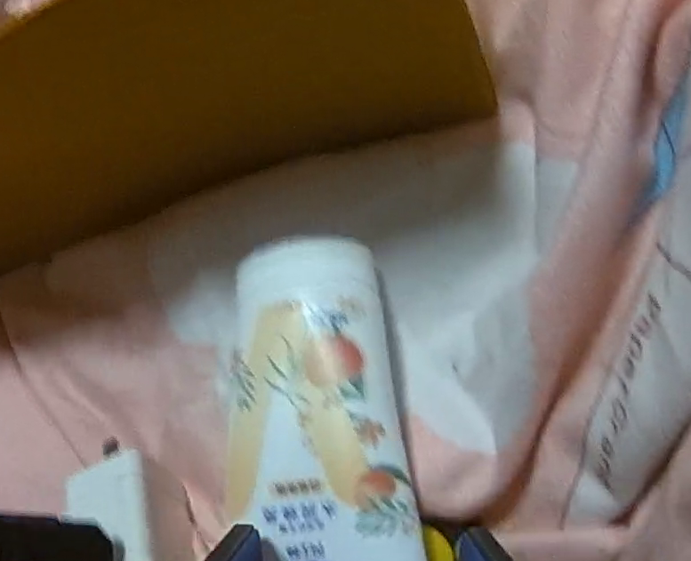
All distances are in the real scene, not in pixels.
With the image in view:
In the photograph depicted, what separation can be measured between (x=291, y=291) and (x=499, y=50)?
102 millimetres

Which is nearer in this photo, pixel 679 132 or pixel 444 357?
pixel 679 132

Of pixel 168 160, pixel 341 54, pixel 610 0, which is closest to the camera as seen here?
pixel 610 0

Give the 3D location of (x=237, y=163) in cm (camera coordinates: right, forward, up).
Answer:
(-3.7, 22.8, 4.2)

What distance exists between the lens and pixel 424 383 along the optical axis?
182 mm

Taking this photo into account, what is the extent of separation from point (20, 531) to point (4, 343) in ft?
0.455

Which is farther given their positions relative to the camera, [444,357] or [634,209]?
[444,357]

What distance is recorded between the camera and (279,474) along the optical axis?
163mm

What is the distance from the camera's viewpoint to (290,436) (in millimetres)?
166

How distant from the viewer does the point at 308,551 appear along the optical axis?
15.4cm

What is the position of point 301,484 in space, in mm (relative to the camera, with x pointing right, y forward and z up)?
(-11, 160, -51)

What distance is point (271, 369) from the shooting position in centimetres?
17.5

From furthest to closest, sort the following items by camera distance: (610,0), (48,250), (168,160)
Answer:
(48,250) → (168,160) → (610,0)

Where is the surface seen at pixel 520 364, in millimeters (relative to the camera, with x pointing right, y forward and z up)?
(45, 164, -21)

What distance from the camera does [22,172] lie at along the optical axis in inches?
8.21

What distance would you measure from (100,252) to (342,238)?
4.19 inches

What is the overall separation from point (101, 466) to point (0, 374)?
0.089 m

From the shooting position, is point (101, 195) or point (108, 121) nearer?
point (108, 121)

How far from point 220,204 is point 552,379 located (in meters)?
0.130

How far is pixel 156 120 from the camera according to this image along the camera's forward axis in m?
0.197

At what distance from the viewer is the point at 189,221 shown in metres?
0.234

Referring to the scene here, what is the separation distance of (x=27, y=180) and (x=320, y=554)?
0.524 feet

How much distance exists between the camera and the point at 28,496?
0.224m
